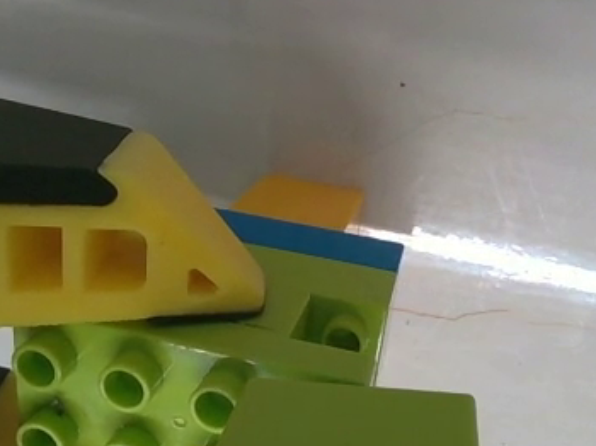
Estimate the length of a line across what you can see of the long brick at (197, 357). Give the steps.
True size: about 7.2 cm
Endpoints: (21, 421), (393, 287)
Size in pixels = sqrt((393 - 21)^2 + (421 - 287)^2) = 395 px
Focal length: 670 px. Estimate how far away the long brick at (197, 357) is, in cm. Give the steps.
Distance from the camera = focal length * true size / size in pixels = 670 * 7.2 / 395 = 12.2 cm
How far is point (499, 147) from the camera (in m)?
0.19
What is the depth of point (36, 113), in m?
0.13
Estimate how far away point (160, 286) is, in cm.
11.1
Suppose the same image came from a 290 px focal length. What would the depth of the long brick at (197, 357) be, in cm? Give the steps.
Distance from the camera = focal length * true size / size in pixels = 290 * 7.2 / 395 = 5.3 cm
